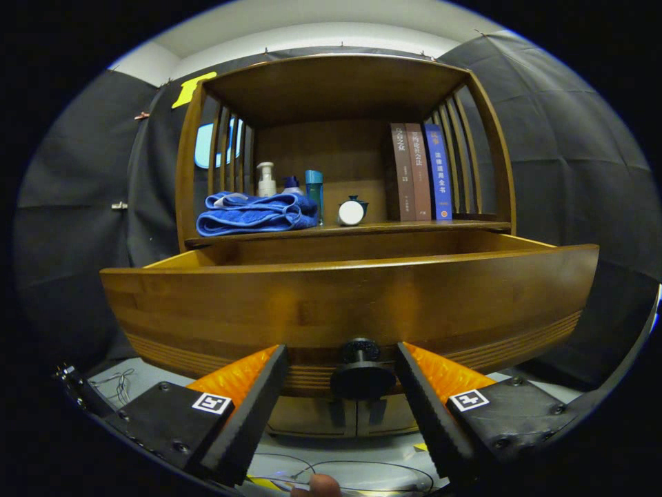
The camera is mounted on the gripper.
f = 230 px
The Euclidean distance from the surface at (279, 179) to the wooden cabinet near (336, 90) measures 34.1 cm.
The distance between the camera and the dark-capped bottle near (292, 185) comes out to 53.2 cm.
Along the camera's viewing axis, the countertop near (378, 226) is 30.0 cm out.
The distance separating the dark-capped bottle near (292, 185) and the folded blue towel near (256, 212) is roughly 24.2 cm.
